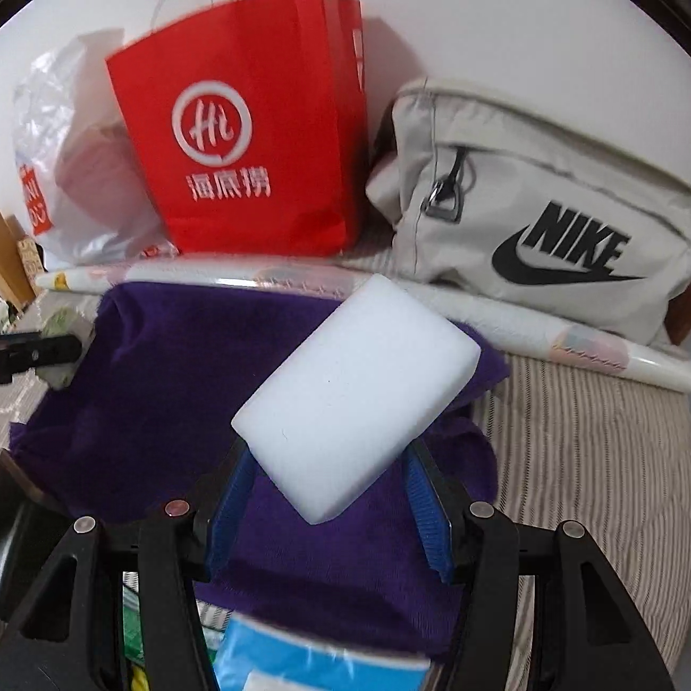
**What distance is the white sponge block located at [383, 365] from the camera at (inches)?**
About 4.2 inches.

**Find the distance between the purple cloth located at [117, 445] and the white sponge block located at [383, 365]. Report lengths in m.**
About 0.221 metres.

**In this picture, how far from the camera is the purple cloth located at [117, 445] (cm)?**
About 21.2 centimetres.

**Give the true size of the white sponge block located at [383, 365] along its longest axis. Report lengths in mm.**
About 79 millimetres.

